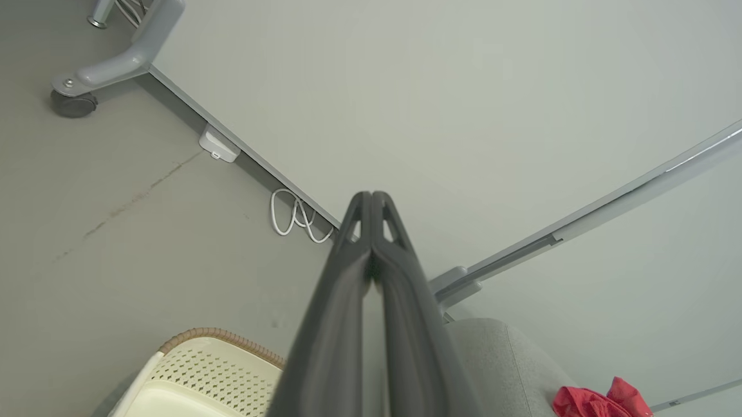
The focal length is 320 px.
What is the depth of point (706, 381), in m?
1.125
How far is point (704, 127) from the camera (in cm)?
66.0
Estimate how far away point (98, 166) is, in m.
0.546
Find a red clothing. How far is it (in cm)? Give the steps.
Pixel: (578, 405)
Edge pixels: (555, 398), (642, 398)
Size in the image = 642 - 555 = 87 px
Actual size ≈ 14.7 cm
Distance = focal length · actual size / size in the image = 320 · 14.7 / 87 = 54.1 cm
